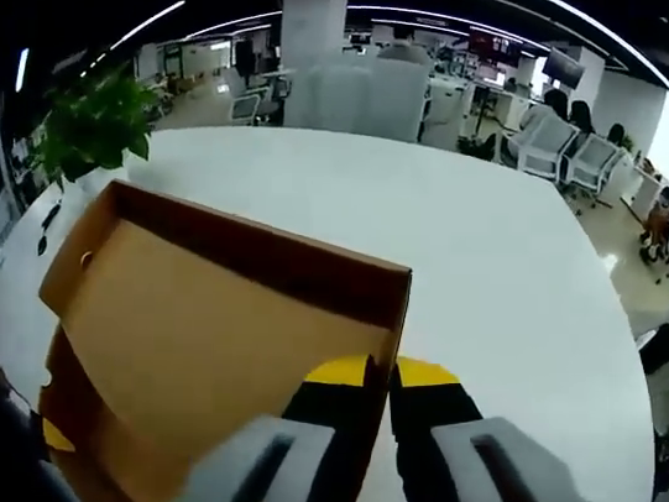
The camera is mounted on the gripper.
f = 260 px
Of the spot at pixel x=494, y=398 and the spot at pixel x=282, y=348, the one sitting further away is the spot at pixel x=494, y=398.
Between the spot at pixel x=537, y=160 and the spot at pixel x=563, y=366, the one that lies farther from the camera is the spot at pixel x=537, y=160.
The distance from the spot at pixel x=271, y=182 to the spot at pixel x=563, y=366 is 61.0 cm.
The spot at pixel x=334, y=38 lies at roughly 362.8 cm from the camera.
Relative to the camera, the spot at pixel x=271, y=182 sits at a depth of 53.0 cm.
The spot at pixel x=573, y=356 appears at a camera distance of 22.4 cm.
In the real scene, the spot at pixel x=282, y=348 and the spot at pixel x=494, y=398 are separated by 23.6 cm, point to point.
